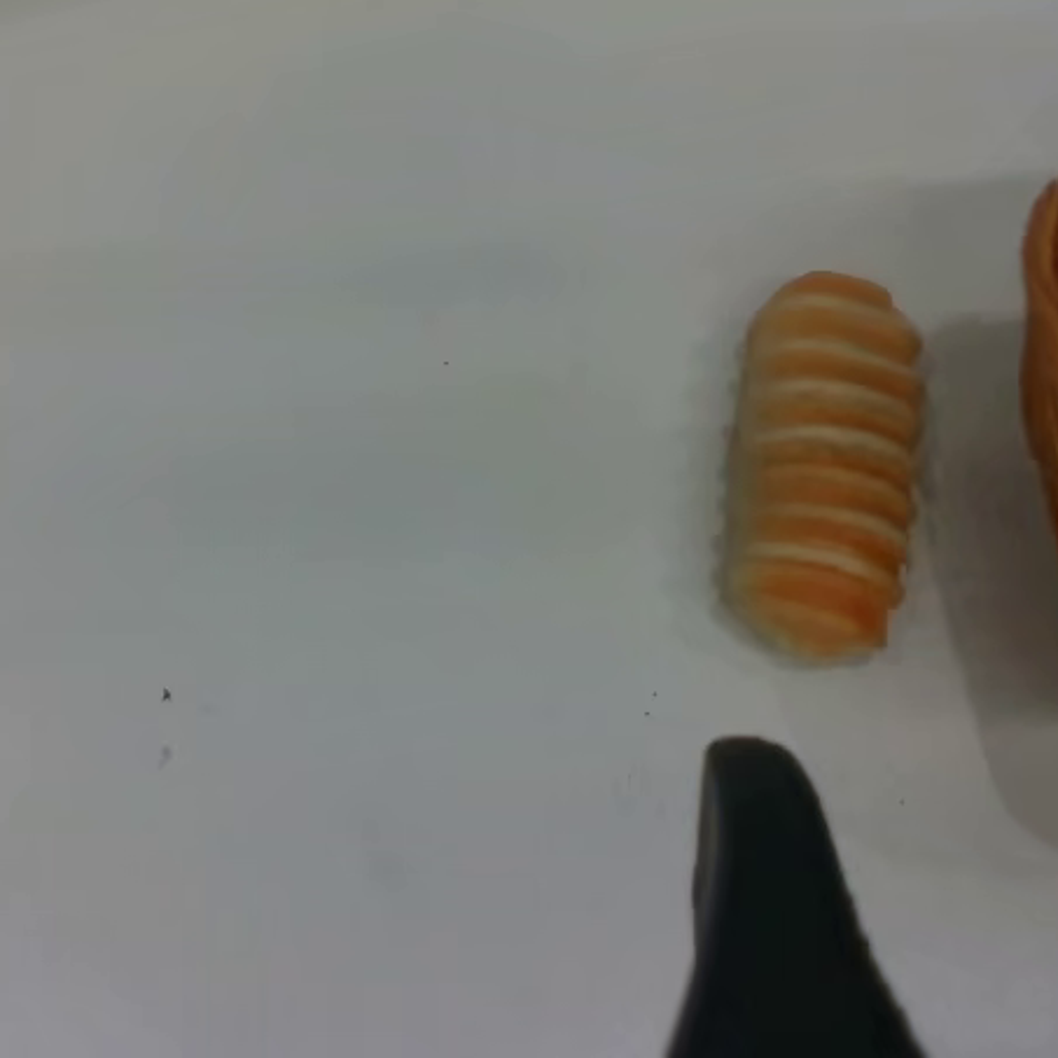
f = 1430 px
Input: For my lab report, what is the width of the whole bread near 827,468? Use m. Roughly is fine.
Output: 0.07 metres.
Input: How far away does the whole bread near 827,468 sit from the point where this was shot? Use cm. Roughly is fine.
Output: 49 centimetres.
